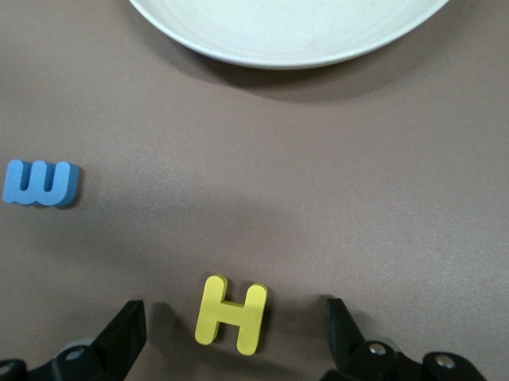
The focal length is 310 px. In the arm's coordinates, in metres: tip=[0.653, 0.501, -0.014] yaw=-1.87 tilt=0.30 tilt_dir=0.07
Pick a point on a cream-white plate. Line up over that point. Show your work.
Cream-white plate: at (293, 32)
Where the gripper would land: (235, 303)
Offset right in the image ≈ 0.035 m
Offset up in the image ≈ 0.146 m
Image right, in the arm's axes = (cos(yaw), sin(yaw)) = (cos(-1.87), sin(-1.87)) = (-0.295, -0.956)
Image up, in the arm's axes = (-sin(yaw), cos(yaw)) = (0.956, -0.295)
Move = offset right · image right + offset up · image up = 0.035 · (-0.295, -0.956) + 0.146 · (0.956, -0.295) = (0.129, -0.077) m
Goal = tip + move = (0.653, 0.501) + (0.129, -0.077) = (0.782, 0.424) m
Length of the move = √(0.129² + (-0.077)²) = 0.150 m
Lined up to begin with (within 0.02 m)? 0.150 ≥ 0.02, so no
